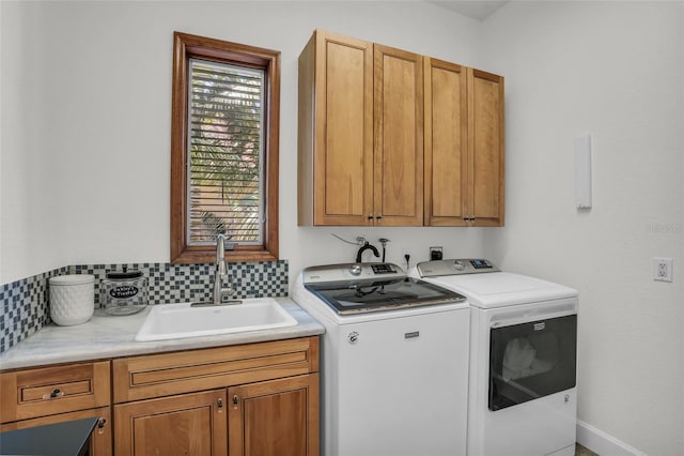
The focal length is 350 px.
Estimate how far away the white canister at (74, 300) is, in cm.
157.2
